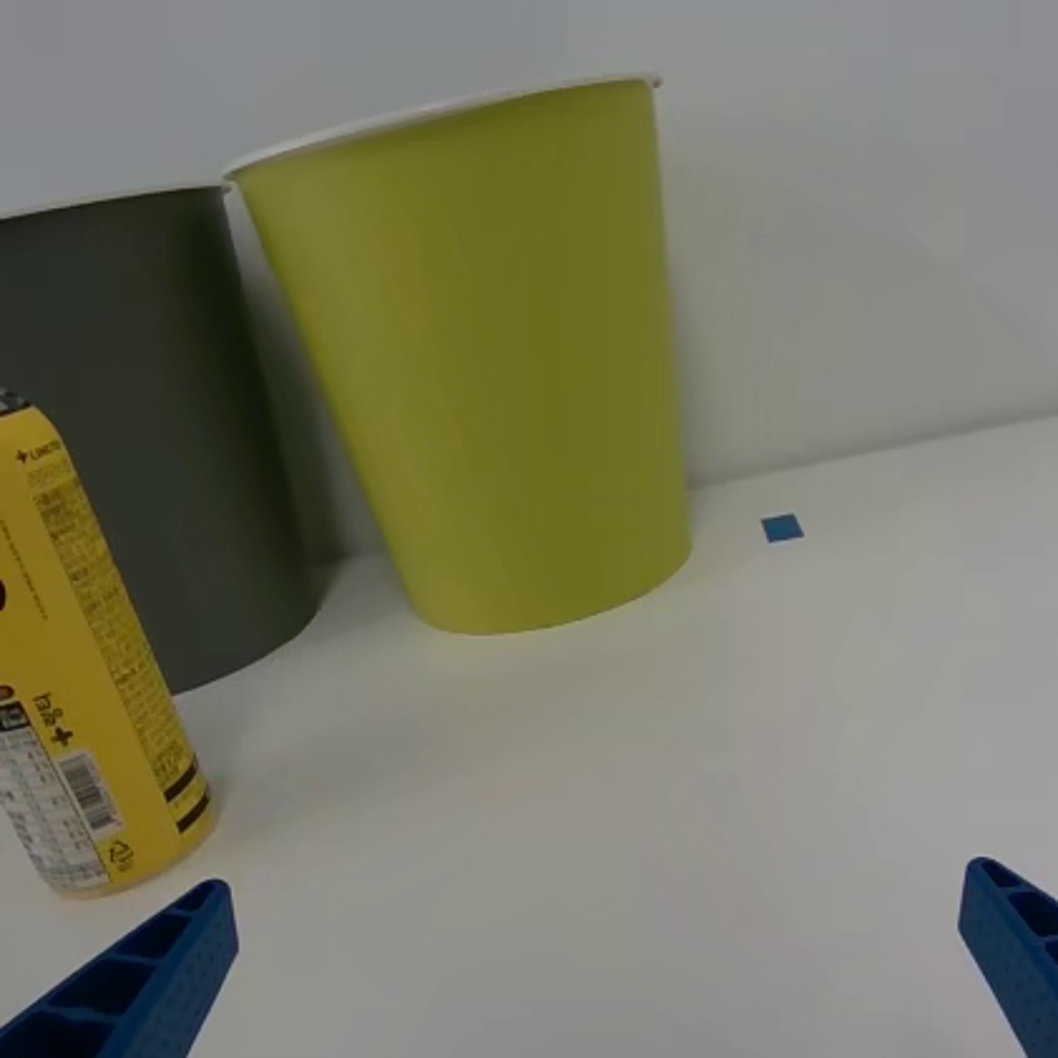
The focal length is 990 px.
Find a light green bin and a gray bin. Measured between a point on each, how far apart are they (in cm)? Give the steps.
Light green bin: at (491, 348), depth ≈ 41.6 cm
Gray bin: at (152, 425), depth ≈ 45.2 cm
Difference in the image plane ≈ 16.2 cm
Depth difference = 45.2 − 41.6 = 3.6 cm
Distance = √(difference in the image plane² + depth difference²) = √(16.2² + 3.6²) = 16.6 cm
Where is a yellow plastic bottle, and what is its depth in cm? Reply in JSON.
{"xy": [79, 687], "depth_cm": 31.8}
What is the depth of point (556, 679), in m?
0.43
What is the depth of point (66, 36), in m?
0.52
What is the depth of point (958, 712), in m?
0.34
